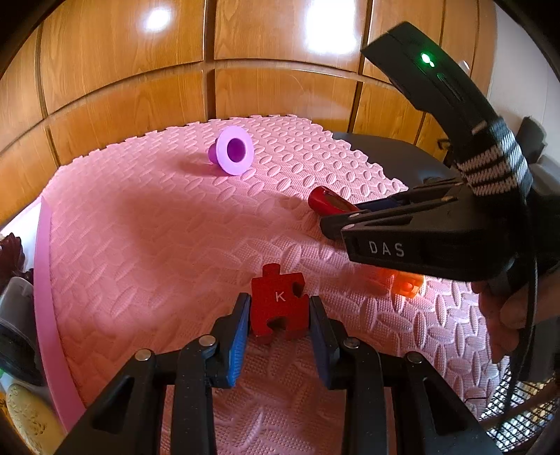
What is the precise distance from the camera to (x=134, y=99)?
279 millimetres

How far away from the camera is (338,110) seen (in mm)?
483

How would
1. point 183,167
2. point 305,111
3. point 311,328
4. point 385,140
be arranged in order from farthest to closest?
point 385,140, point 305,111, point 183,167, point 311,328

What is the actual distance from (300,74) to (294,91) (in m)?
0.05

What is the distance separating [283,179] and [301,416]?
22.2 centimetres

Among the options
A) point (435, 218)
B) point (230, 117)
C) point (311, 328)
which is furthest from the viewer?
point (230, 117)

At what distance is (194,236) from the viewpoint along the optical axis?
0.16m

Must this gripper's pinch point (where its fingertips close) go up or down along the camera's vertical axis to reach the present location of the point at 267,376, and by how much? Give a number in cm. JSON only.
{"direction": "down", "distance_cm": 3.6}

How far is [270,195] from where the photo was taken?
210mm

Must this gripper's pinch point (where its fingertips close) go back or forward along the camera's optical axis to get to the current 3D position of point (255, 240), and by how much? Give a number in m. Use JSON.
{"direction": "forward", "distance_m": 0.037}

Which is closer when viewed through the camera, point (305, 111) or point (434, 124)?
point (305, 111)

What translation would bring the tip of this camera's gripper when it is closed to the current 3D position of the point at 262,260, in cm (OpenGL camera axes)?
(-1.2, 2.3, -2.5)

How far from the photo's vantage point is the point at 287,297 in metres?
0.12

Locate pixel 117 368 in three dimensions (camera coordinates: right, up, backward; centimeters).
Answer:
(-9.7, -7.4, -8.6)

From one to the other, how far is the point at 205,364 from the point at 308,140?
35.1 centimetres

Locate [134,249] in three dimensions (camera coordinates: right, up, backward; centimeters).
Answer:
(-11.9, -0.4, -14.9)

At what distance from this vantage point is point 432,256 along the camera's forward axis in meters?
0.06

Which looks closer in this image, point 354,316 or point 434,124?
point 354,316

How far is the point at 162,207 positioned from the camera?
0.610 ft

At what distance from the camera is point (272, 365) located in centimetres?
10.5

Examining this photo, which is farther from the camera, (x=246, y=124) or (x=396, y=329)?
(x=246, y=124)

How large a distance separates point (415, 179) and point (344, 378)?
42.6 centimetres

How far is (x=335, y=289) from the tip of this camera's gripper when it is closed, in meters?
0.04

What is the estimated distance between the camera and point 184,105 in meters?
0.34

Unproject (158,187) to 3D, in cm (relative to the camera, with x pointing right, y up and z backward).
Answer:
(-13.4, 6.3, -20.8)

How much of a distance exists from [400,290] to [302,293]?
70 mm

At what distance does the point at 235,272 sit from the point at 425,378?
0.13 m
